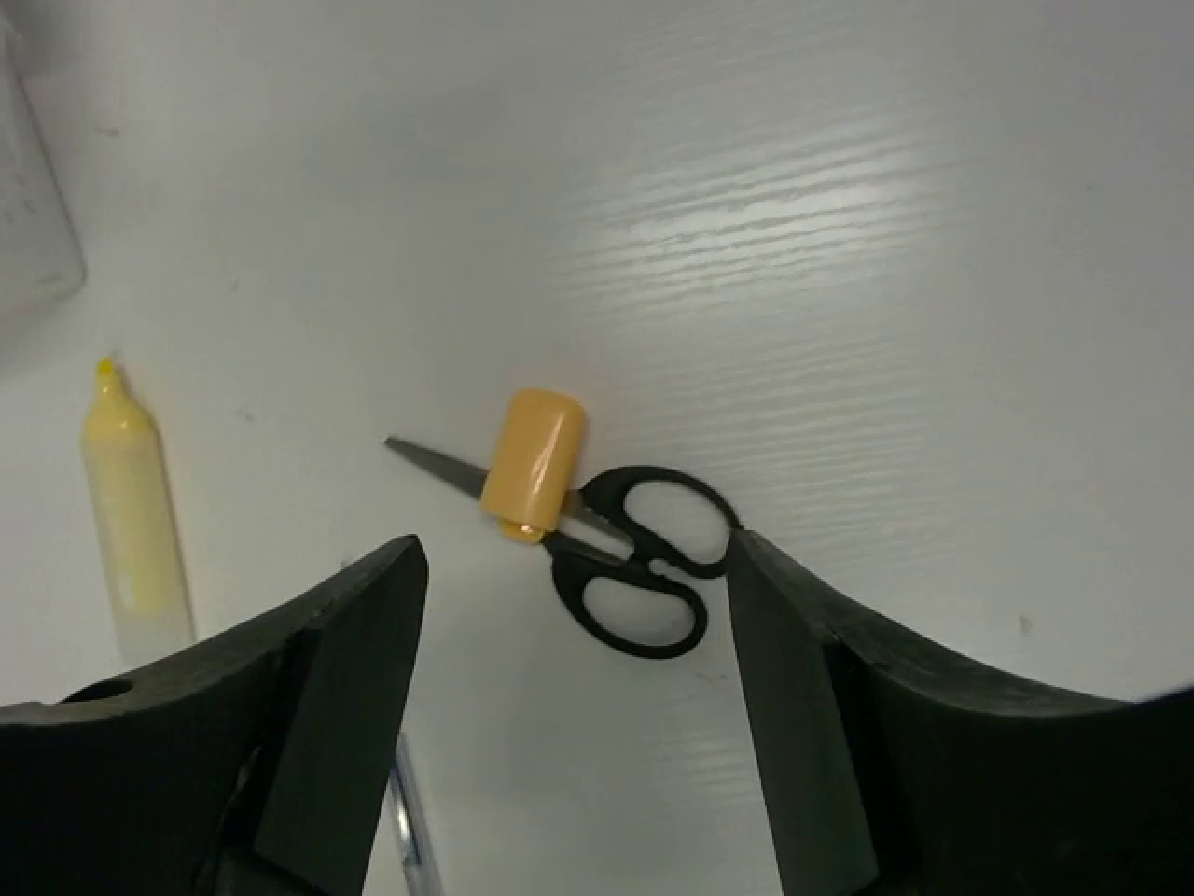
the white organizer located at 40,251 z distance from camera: 0.24 meters
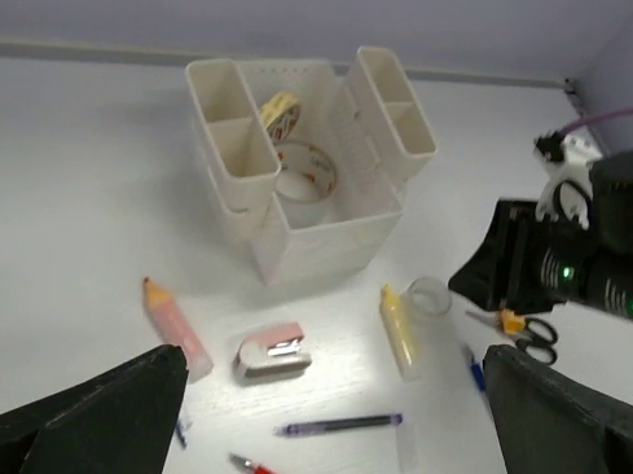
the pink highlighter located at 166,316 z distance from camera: 0.44 meters
